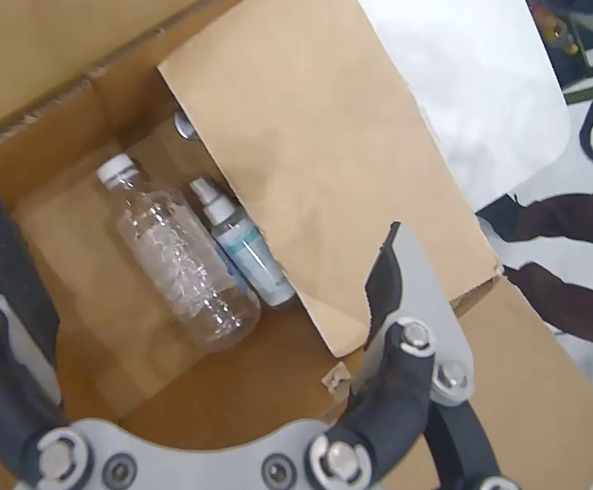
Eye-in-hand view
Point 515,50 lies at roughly 47.8 cm from the camera.
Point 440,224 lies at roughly 25.5 cm from the camera.
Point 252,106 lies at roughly 22.8 cm from the camera.
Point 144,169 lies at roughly 32.5 cm from the camera.
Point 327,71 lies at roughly 22.9 cm from the camera.
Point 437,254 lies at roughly 25.8 cm from the camera.
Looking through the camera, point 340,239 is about 25.2 cm away.
